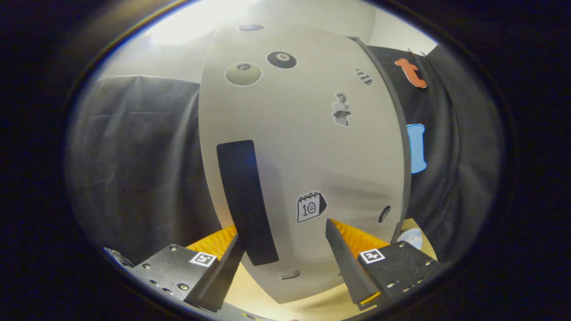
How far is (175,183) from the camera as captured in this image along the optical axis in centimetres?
39.5

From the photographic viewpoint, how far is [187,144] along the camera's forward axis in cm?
48.9

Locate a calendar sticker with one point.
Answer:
[310, 206]

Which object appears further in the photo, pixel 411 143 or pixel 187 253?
pixel 411 143

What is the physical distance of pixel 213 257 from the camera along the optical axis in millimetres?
68

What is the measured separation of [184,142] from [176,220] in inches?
13.48

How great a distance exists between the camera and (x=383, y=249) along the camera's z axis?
0.070m

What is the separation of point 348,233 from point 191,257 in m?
0.131

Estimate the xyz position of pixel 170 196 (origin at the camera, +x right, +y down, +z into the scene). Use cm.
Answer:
(-39.8, 11.6, 36.2)

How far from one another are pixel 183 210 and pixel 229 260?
491 millimetres

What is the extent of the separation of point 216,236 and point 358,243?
12.2cm

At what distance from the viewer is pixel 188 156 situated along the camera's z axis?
0.490 metres

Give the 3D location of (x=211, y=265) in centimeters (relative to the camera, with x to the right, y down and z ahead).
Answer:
(-4.8, 7.0, 5.9)

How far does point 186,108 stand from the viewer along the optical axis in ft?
1.585

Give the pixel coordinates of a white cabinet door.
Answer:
(303,147)

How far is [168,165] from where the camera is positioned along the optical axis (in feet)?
1.266

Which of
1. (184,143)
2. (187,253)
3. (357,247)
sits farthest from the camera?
(184,143)

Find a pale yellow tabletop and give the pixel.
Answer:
(267,294)

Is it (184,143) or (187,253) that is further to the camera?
(184,143)

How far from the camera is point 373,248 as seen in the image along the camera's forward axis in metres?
0.082
